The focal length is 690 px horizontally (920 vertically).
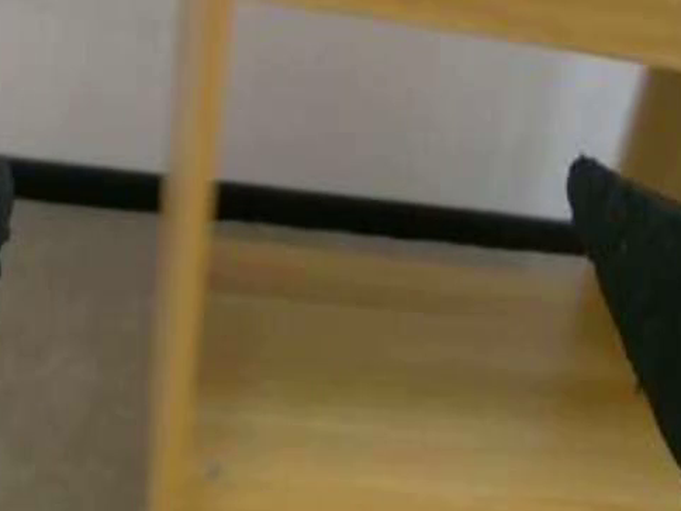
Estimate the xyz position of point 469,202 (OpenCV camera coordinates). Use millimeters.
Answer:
(203, -68, 1155)

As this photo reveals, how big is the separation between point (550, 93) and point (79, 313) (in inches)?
29.72

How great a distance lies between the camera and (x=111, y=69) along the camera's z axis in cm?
95.9

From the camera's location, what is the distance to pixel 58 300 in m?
0.745

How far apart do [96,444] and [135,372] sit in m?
0.096

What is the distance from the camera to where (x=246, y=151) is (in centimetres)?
104.6

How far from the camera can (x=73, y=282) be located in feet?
2.555

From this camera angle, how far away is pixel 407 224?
3.757 feet

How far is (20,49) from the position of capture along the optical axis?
0.922 meters

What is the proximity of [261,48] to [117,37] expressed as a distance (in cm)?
20.8

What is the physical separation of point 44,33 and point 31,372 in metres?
0.433

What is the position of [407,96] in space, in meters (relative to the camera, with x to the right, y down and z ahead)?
(0.098, -0.184, 1.067)

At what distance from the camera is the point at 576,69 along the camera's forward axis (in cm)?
109.7

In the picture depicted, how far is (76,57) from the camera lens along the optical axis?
3.091 feet

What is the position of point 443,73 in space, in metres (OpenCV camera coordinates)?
(0.153, -0.209, 1.065)

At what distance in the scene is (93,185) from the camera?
3.312 feet

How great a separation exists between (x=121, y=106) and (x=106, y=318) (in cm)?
33.0
